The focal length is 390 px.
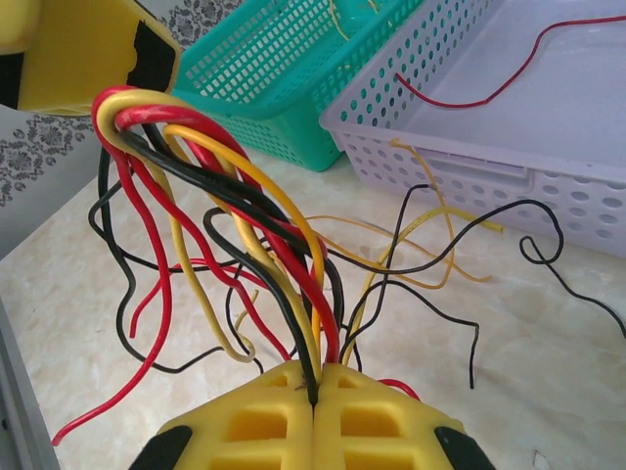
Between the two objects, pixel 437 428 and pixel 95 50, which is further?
pixel 95 50

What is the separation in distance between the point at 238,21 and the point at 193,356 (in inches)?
16.23

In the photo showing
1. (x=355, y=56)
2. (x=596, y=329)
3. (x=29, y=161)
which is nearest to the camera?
(x=596, y=329)

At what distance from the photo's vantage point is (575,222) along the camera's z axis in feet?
0.748

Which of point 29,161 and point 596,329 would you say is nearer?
point 596,329

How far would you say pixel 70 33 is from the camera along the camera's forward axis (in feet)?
0.372

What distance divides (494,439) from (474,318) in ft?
0.231

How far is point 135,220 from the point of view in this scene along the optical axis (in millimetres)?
481

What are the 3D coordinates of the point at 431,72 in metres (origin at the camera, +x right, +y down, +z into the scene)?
(0.120, -0.168, 0.387)

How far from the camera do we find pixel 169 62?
0.122 metres

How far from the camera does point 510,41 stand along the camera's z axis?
0.399m

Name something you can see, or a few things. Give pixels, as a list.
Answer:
- red wire [500, 90]
- cables [226, 196]

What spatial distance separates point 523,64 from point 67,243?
0.580m

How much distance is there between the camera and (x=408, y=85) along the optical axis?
353 millimetres

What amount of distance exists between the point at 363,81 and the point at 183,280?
0.813 ft

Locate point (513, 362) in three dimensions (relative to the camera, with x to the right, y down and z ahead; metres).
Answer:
(0.116, 0.072, 0.221)

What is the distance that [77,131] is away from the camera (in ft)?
2.066

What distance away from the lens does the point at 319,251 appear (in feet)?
0.249
